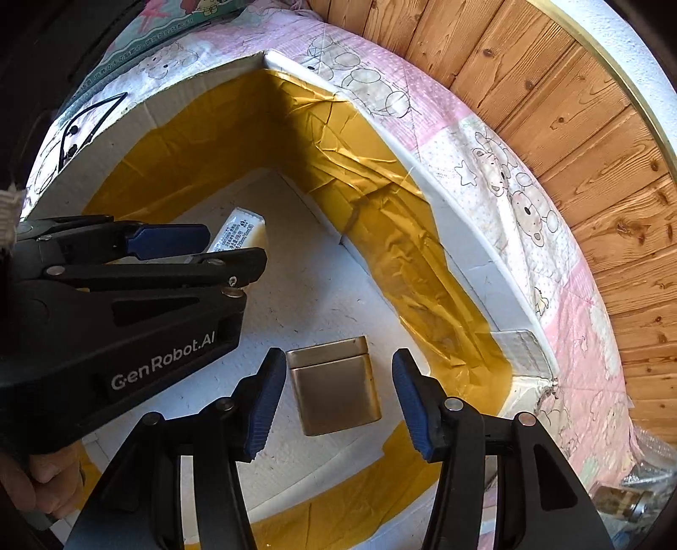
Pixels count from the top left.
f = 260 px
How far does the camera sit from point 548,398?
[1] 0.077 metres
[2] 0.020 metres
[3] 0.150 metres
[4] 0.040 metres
[1]

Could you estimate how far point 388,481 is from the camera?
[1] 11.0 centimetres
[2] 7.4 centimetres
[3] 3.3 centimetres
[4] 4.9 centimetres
[1]

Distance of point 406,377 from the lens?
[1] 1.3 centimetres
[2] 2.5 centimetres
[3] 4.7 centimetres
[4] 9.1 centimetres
[4]

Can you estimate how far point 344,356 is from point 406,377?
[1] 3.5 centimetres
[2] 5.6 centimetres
[2]

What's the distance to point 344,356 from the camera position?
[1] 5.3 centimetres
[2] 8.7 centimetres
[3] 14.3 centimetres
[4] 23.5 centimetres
[3]

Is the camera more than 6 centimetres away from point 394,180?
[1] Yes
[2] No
[1]

